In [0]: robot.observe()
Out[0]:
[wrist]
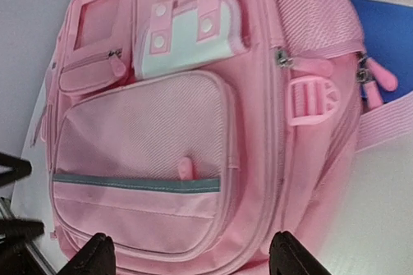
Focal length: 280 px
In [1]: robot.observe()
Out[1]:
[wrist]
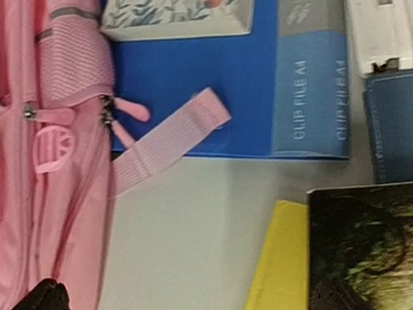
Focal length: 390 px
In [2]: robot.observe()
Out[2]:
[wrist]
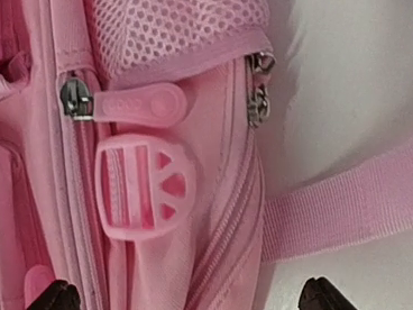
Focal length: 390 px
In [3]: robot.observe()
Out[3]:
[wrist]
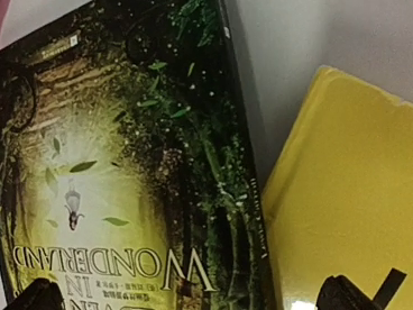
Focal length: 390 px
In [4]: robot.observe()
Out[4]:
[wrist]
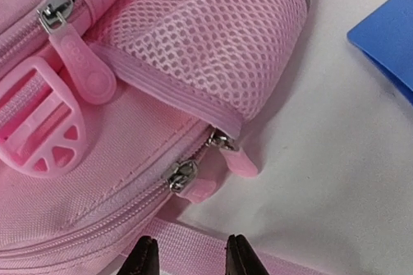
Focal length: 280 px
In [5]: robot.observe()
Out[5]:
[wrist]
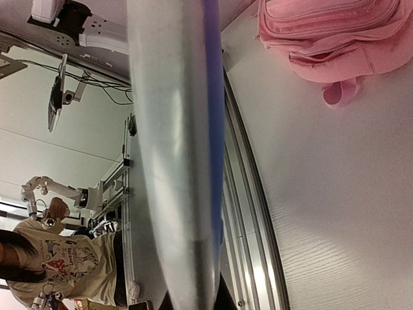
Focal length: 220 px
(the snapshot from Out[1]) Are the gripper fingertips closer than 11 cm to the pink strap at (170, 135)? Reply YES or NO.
NO
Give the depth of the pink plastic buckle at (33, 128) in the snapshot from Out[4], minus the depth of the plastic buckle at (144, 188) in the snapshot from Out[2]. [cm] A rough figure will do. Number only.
-4
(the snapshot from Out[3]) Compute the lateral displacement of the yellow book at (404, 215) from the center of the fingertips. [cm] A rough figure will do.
right: 7
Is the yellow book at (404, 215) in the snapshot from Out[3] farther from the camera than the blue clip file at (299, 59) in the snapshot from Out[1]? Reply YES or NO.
NO
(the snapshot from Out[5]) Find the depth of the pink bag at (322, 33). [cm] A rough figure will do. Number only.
27
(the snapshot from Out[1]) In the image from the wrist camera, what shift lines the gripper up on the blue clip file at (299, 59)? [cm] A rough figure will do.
right: 7, up: 0
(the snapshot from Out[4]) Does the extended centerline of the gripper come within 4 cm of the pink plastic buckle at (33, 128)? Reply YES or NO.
NO
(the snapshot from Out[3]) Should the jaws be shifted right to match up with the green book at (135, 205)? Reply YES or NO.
NO
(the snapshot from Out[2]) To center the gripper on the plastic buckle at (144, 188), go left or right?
left
